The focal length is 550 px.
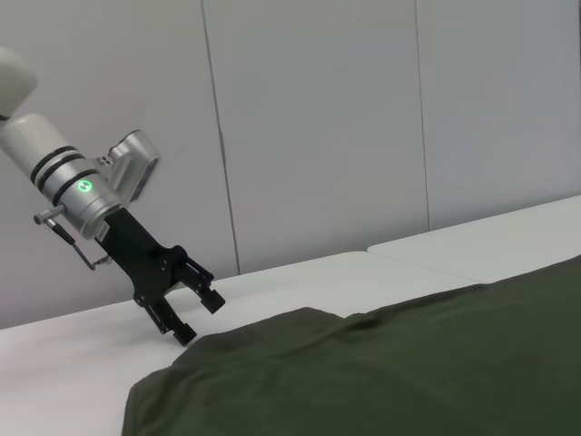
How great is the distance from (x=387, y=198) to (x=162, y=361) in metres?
0.585

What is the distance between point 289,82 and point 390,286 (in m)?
0.397

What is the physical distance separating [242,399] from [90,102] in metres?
0.535

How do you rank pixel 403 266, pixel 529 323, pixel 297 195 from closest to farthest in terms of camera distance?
pixel 529 323
pixel 403 266
pixel 297 195

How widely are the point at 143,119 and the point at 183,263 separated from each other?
34.5cm

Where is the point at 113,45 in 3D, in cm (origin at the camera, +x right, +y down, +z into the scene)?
(-26.4, -25.1, 80.2)

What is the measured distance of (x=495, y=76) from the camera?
1078 millimetres

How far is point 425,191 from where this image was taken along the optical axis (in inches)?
41.26

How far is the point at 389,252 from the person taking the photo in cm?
89.5

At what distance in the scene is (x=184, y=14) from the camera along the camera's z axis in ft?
2.741

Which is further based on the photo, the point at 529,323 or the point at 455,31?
the point at 455,31

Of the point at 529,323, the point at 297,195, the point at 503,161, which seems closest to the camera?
the point at 529,323

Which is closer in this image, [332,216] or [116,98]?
[116,98]

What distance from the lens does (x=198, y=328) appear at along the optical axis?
63.5cm

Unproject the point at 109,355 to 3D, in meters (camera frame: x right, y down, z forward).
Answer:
(-0.195, 0.143, 0.580)

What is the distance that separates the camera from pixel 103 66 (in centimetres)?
79.9

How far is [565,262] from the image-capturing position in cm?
72.8

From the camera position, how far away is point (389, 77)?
989 millimetres

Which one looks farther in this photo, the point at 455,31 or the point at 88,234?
the point at 455,31

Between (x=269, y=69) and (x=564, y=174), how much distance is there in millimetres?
687

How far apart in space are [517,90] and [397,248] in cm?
44.8

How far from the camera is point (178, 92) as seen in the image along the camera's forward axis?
844 millimetres

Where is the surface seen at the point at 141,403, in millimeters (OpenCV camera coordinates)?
(-123, 147, 443)
